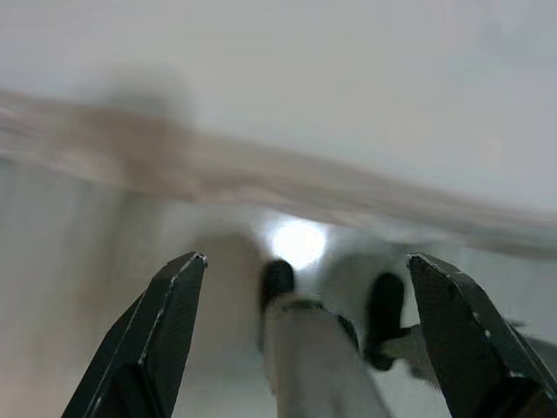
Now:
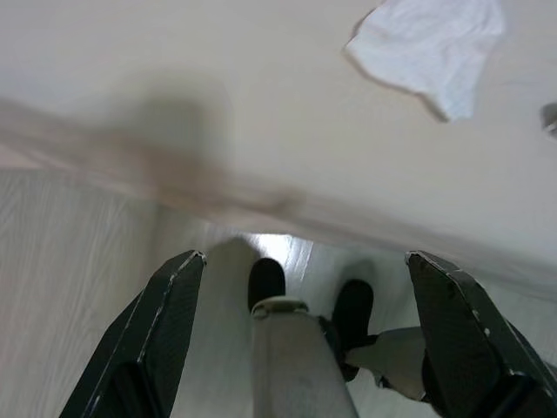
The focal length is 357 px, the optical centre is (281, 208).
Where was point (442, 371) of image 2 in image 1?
on the gripper
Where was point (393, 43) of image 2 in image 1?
out of view
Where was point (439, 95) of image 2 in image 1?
out of view
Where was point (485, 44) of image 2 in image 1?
out of view
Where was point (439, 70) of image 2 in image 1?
out of view
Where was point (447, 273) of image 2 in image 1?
on the gripper
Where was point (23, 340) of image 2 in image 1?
hidden
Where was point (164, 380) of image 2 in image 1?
on the gripper
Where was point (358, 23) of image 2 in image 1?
out of view
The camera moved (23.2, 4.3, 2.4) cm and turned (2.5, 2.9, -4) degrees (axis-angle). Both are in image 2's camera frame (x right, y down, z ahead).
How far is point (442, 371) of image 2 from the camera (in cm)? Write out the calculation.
Match in image 1: it moves with the camera, so can't triangulate
Depth ≈ 8.5 cm
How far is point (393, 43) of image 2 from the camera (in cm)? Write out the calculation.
Match in image 1: out of view, so can't triangulate
Depth ≈ 23.6 cm
